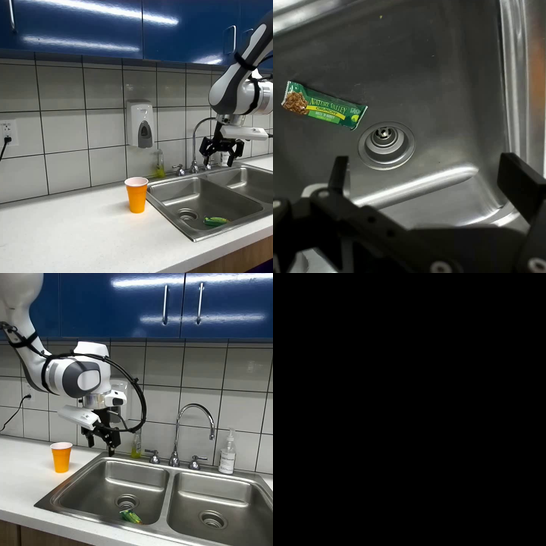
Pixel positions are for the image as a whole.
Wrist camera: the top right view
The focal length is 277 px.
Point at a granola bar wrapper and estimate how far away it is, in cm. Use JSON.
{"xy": [324, 106], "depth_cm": 45.3}
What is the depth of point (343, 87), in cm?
46.3
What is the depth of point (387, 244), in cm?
7.9
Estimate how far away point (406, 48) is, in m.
0.438
